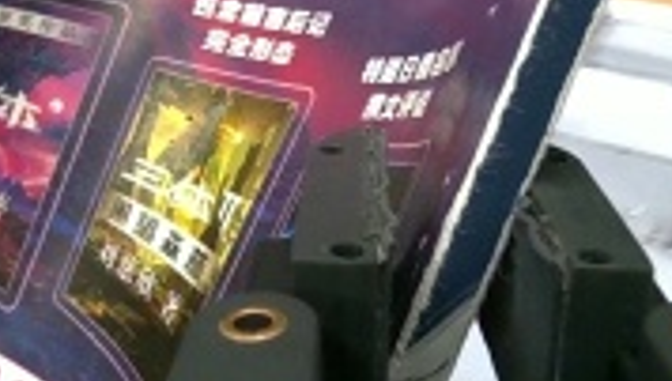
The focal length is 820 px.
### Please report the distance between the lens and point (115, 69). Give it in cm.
15.1 centimeters, roughly.

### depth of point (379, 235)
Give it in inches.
I'd estimate 3.3 inches.

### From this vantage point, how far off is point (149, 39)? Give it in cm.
I'd say 15.2 centimeters.

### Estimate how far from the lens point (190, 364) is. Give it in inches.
Roughly 2.7 inches.

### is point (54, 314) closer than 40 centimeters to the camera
yes

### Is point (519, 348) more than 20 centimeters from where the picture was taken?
no

